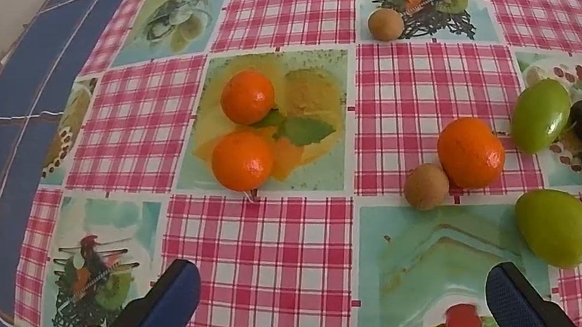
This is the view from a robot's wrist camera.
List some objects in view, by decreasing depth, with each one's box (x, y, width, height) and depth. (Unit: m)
- orange fruit: [220, 70, 54, 55], 0.208 m
- orange fruit: [211, 130, 63, 62], 0.187 m
- green round fruit: [95, 271, 38, 40], 0.182 m
- green mango: [510, 78, 61, 76], 0.180 m
- orange fruit: [437, 118, 68, 71], 0.172 m

